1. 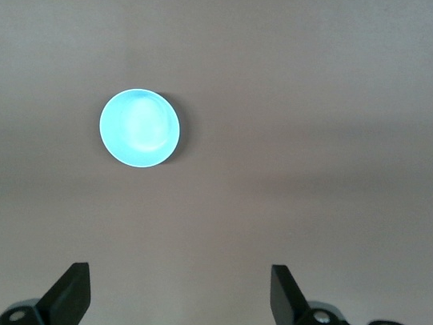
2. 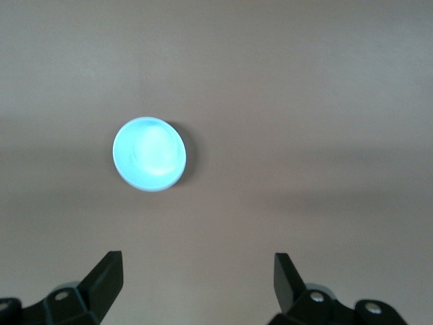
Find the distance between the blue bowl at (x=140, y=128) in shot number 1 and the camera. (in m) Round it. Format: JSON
{"result_m": 0.50}

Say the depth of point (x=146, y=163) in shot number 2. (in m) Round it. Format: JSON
{"result_m": 0.48}

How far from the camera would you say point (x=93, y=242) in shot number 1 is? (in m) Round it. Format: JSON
{"result_m": 0.56}

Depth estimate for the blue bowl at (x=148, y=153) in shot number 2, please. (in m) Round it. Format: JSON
{"result_m": 0.47}

